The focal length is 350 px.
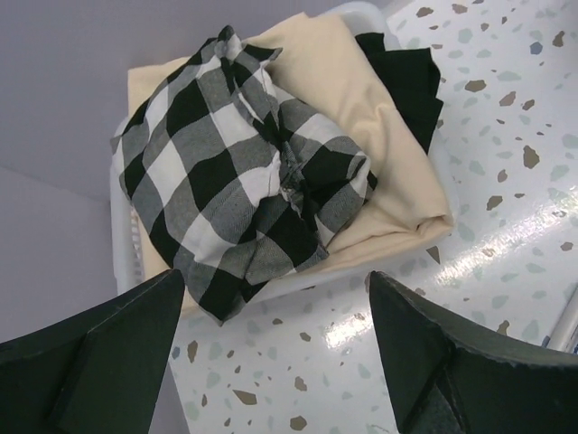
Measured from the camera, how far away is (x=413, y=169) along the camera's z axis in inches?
10.38

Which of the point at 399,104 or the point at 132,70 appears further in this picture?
the point at 132,70

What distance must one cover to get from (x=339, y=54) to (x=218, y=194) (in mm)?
183

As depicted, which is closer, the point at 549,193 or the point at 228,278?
the point at 228,278

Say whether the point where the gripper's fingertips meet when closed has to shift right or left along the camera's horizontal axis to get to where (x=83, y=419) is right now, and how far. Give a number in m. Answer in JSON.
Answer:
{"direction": "left", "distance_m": 0.038}

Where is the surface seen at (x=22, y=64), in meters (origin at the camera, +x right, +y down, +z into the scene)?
(-0.278, -0.158, 0.356)

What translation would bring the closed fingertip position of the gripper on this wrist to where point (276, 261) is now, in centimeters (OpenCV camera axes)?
(-0.6, 0.9, 13.5)

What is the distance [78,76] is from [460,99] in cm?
43.2

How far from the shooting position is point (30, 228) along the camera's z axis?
42.9cm

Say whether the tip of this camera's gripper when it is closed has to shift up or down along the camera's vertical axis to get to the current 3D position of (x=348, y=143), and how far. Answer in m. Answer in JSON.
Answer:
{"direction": "up", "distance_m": 0.081}

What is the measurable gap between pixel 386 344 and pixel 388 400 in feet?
0.893

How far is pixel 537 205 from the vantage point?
0.344 metres

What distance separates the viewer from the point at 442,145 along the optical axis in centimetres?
28.9

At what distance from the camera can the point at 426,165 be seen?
26.2 cm

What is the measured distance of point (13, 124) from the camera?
40.3cm

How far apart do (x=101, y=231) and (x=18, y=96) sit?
216 mm

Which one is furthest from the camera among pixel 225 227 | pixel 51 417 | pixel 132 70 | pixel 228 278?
pixel 132 70

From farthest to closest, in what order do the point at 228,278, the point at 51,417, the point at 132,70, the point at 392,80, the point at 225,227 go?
1. the point at 132,70
2. the point at 392,80
3. the point at 228,278
4. the point at 225,227
5. the point at 51,417

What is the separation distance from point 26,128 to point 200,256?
0.311 meters

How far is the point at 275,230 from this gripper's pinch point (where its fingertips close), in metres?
0.131

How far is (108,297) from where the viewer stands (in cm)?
47.2

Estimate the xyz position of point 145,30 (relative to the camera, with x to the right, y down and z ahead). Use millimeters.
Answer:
(-162, -206, 380)

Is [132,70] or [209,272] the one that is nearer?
[209,272]

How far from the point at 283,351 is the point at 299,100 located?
0.890 ft

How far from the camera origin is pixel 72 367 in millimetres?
72

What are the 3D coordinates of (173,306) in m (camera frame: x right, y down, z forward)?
(-0.046, 0.033, 0.135)

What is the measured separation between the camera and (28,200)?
1.469 feet
